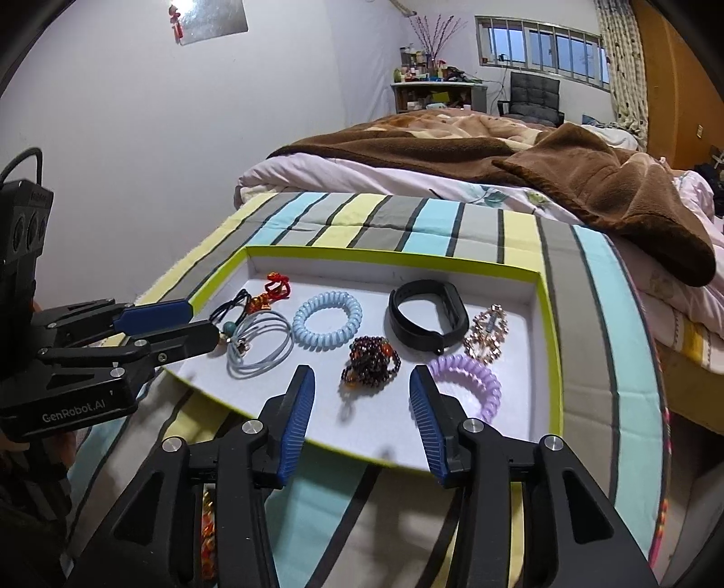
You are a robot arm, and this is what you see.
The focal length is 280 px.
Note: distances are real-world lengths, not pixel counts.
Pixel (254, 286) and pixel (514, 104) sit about 251.0 cm from each other.
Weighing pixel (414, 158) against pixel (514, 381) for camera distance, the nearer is pixel (514, 381).
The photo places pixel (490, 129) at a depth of 82.7 cm.
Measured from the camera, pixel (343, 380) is 17.9 cm away.
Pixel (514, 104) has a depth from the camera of 158.9 cm.
